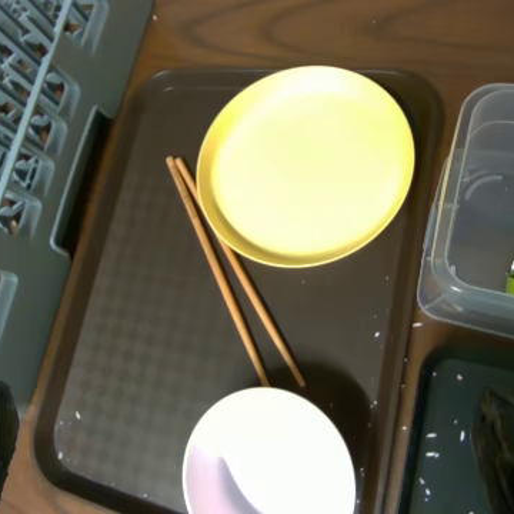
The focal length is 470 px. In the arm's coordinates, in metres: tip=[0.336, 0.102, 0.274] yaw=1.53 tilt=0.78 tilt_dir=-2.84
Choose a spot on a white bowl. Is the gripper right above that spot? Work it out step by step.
White bowl: at (266, 463)
Spot straight below the gripper: (355, 404)
Gap right in the image: about -0.066 m
Gap up in the image: about -0.043 m
Image right, in the arm's axes = (cos(yaw), sin(yaw)) = (cos(1.53), sin(1.53)) = (0.041, 0.999)
Image up, in the arm's axes = (-sin(yaw), cos(yaw)) = (-0.999, 0.041)
Move = gap right * image right + gap up * image up = -0.066 * (0.041, 0.999) + (-0.043) * (-0.999, 0.041) = (0.040, -0.068) m
New position = tip + move = (0.336, 0.102) + (0.040, -0.068) = (0.376, 0.034) m
Length of the move = sqrt(0.040^2 + (-0.068)^2) = 0.079 m
Lined up (within 0.02 m)? 0.079 >= 0.02, so no
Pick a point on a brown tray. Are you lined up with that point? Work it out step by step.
Brown tray: at (154, 361)
Spot straight below the gripper: (355, 404)
Gap right in the image: about -0.169 m
Gap up in the image: about 0.033 m
Image right, in the arm's axes = (cos(yaw), sin(yaw)) = (cos(1.53), sin(1.53)) = (0.041, 0.999)
Image up, in the arm's axes = (-sin(yaw), cos(yaw)) = (-0.999, 0.041)
Move = gap right * image right + gap up * image up = -0.169 * (0.041, 0.999) + 0.033 * (-0.999, 0.041) = (-0.040, -0.167) m
New position = tip + move = (0.336, 0.102) + (-0.040, -0.167) = (0.296, -0.065) m
Length of the move = sqrt((-0.040)^2 + (-0.167)^2) = 0.172 m
Lined up (within 0.02 m)? 0.172 >= 0.02, so no
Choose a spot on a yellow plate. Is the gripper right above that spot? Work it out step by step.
Yellow plate: at (307, 147)
Spot straight below the gripper: (355, 404)
Gap right in the image: about -0.028 m
Gap up in the image: about 0.218 m
Image right, in the arm's axes = (cos(yaw), sin(yaw)) = (cos(1.53), sin(1.53)) = (0.041, 0.999)
Image up, in the arm's axes = (-sin(yaw), cos(yaw)) = (-0.999, 0.041)
Move = gap right * image right + gap up * image up = -0.028 * (0.041, 0.999) + 0.218 * (-0.999, 0.041) = (-0.219, -0.019) m
New position = tip + move = (0.336, 0.102) + (-0.219, -0.019) = (0.117, 0.083) m
Length of the move = sqrt((-0.219)^2 + (-0.019)^2) = 0.220 m
Lined up (within 0.02 m)? 0.220 >= 0.02, so no
